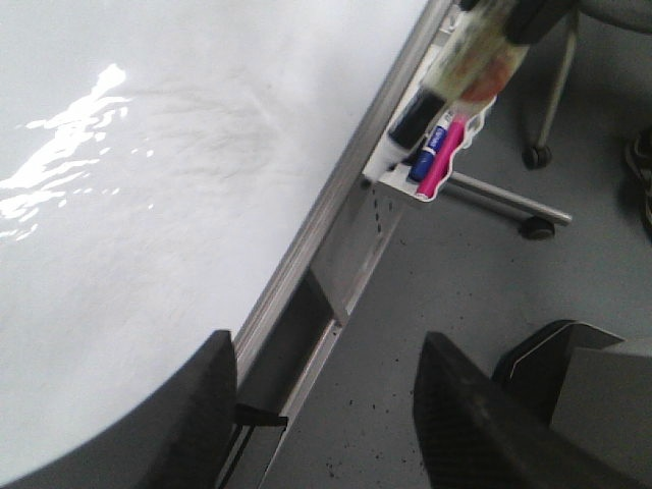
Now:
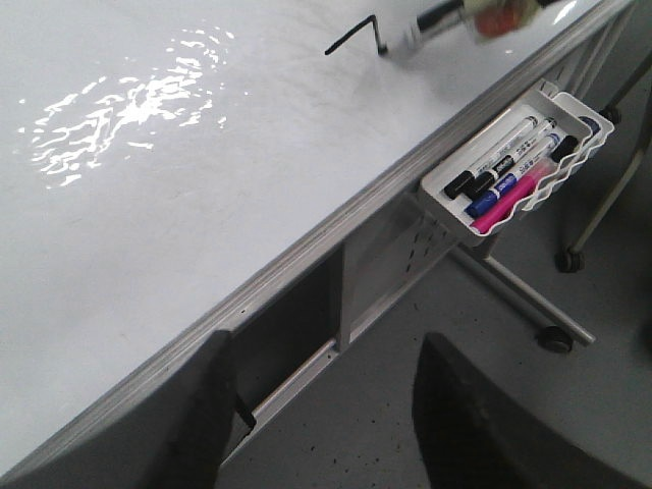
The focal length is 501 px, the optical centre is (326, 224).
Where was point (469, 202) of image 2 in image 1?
[408, 167]
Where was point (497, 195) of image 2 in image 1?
[432, 152]
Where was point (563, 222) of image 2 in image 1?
[515, 112]
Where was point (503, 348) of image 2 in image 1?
[493, 253]
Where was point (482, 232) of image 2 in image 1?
[429, 196]
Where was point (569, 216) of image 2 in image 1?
[519, 104]
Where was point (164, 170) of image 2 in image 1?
[99, 310]
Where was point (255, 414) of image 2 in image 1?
[284, 412]
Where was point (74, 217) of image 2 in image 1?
[34, 391]
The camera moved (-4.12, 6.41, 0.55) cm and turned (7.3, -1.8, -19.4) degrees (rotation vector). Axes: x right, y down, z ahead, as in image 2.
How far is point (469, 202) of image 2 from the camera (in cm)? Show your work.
In image 1: (408, 167)
Lens distortion: small
Corrected for the turn = (408, 167) rotated by (-7.3, 1.8, 19.4) degrees = (427, 263)
Shift in y = 263 - 202 = 61 px
Pixels from centre = 263 - 224 = 39 px
Depth = (focal length * move down - pixels from centre * move ahead) / shift = (501 * 6.41 - 39 * 0.55) / 61 = (3211.41 - 21.45) / 61 = 3189.96 / 61 = 52.3 cm
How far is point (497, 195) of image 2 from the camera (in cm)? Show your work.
In image 1: (432, 152)
Lens distortion: small
Corrected for the turn = (432, 152) rotated by (-7.3, 1.8, 19.4) degrees = (455, 257)
Shift in y = 257 - 195 = 62 px
Pixels from centre = 257 - 224 = 33 px
Depth = (focal length * move down - pixels from centre * move ahead) / shift = (501 * 6.41 - 33 * 0.55) / 62 = (3211.41 - 18.15) / 62 = 3193.26 / 62 = 51.5 cm
